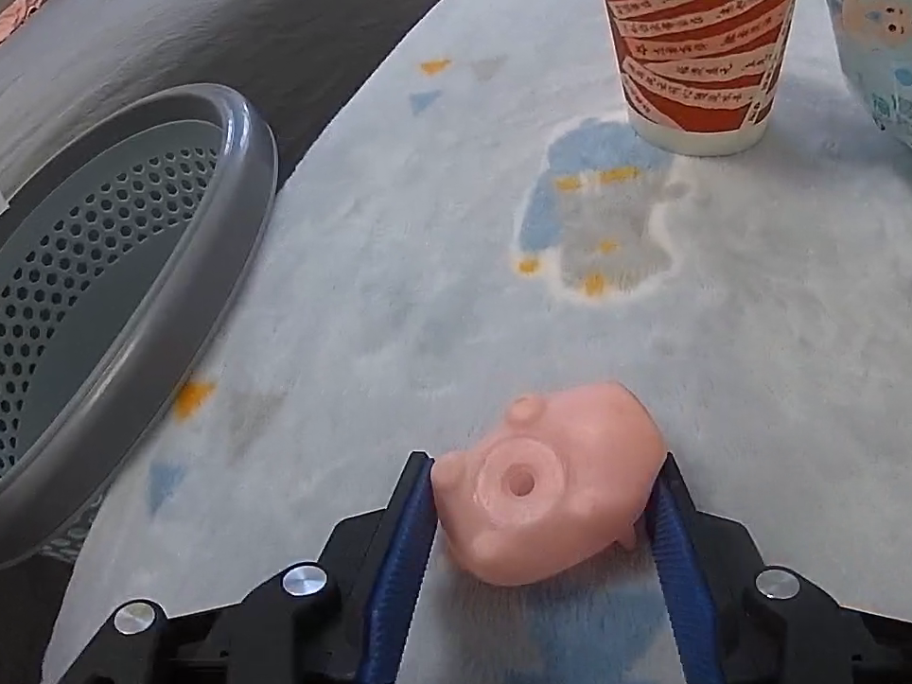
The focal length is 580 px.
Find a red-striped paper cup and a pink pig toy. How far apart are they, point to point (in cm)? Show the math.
Red-striped paper cup: pixel (698, 26), depth: about 14.1 cm
Pink pig toy: pixel (552, 499), depth: about 10.1 cm
Gap across the image: about 12.3 cm
Depth gap = 14.1 - 10.1 = 4.0 cm
Total distance = sqrt(gap across the image^2 + depth gap^2) = sqrt(12.3^2 + 4.0^2) = 12.9 cm
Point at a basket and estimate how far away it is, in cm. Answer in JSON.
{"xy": [197, 281], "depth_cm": 16.2}
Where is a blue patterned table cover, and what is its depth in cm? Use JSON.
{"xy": [367, 300], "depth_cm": 16.7}
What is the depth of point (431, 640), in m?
0.112
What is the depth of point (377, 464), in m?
0.137
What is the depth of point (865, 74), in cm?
14.7
